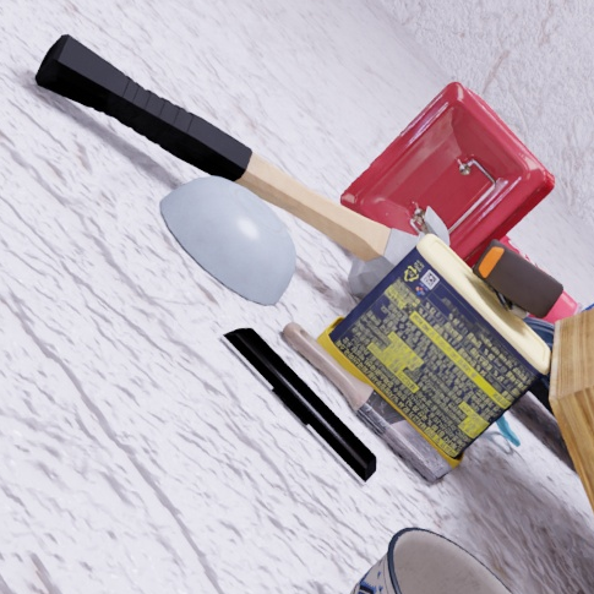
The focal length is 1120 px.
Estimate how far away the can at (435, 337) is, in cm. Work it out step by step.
Opposite edges: (374, 286), (503, 415)
Actual span ≈ 13.1 cm
Apparent span = √((503 − 374)² + (415 − 286)²) = 182 px
Distance from the camera = focal length × actual span ÷ apparent span = 1120 × 13.1 ÷ 182 = 80.6 cm
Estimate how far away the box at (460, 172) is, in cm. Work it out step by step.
Opposite edges: (362, 215), (480, 96)
Actual span ≈ 15.2 cm
Apparent span = √((480 − 362)² + (215 − 96)²) = 168 px
Distance from the camera = focal length × actual span ÷ apparent span = 1120 × 15.2 ÷ 168 = 101.3 cm
